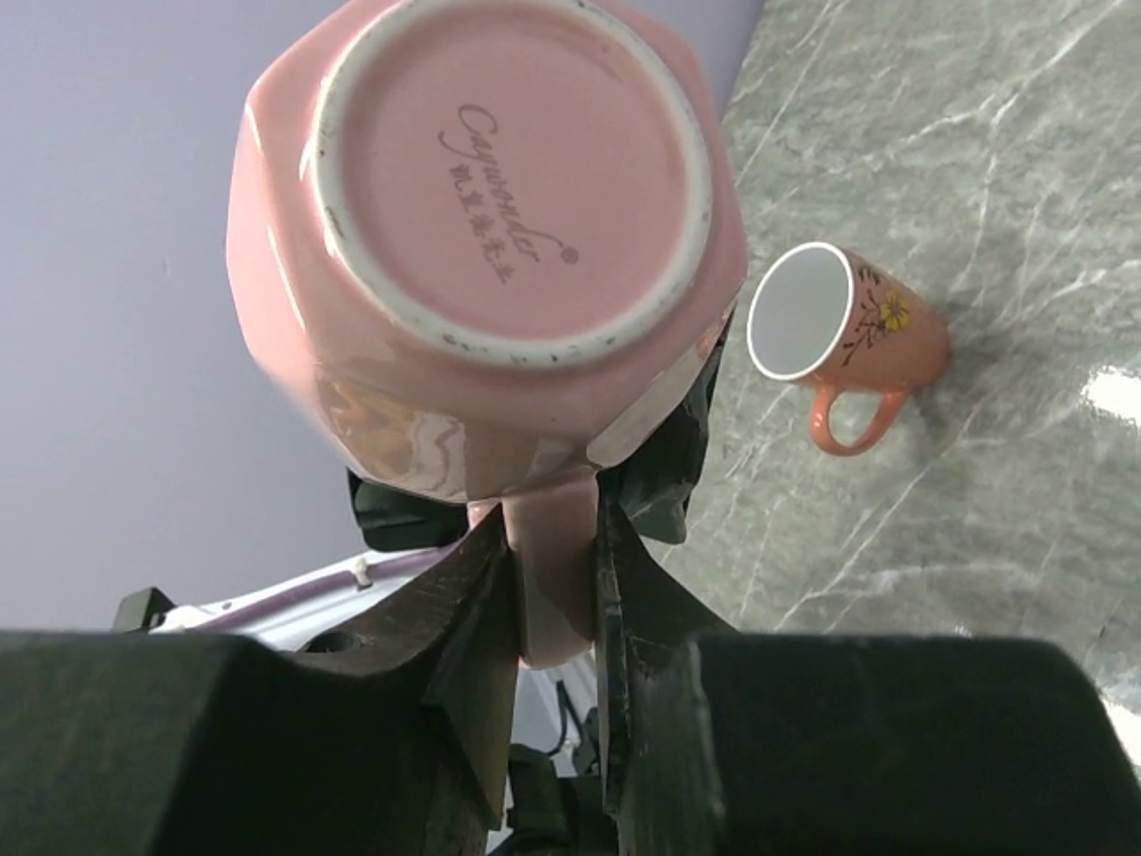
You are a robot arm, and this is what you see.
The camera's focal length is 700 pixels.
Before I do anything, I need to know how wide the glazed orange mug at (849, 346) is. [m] 0.080 meters
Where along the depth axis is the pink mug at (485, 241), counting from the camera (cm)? 8.0 centimeters
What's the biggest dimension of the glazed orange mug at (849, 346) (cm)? 11.6 centimeters
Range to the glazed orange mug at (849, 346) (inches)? 14.7 inches
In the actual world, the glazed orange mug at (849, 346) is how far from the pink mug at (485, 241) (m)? 0.330 meters
